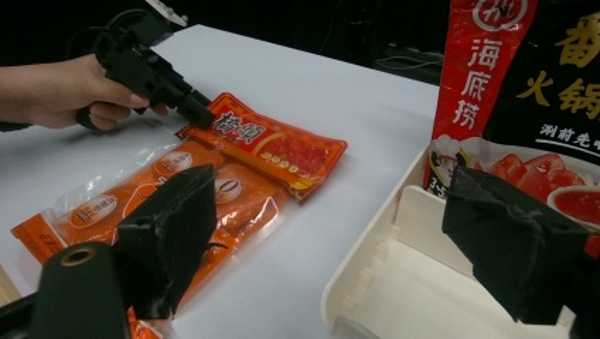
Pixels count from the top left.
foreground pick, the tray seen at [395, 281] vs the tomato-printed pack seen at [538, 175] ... the tomato-printed pack
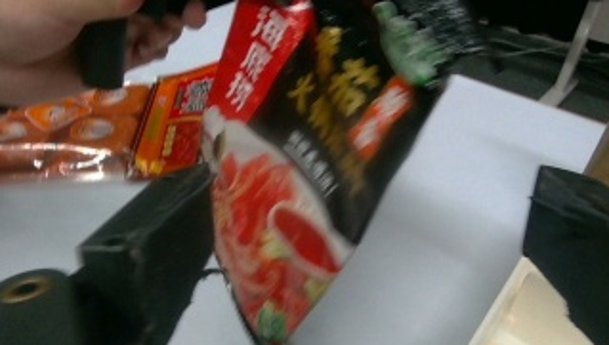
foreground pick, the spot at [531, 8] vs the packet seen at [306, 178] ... the packet seen at [306, 178]
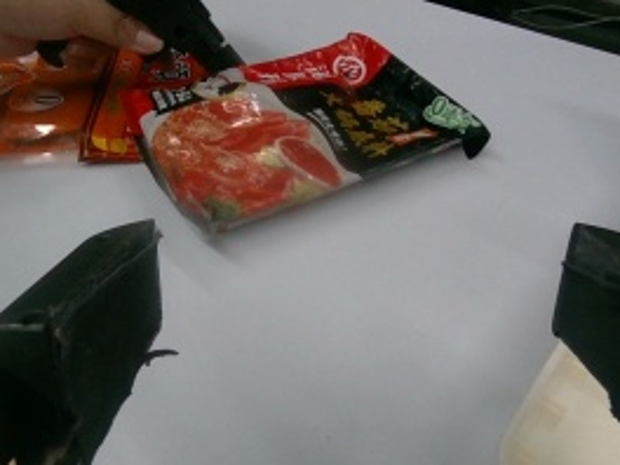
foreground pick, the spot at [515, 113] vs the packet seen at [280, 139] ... the packet seen at [280, 139]
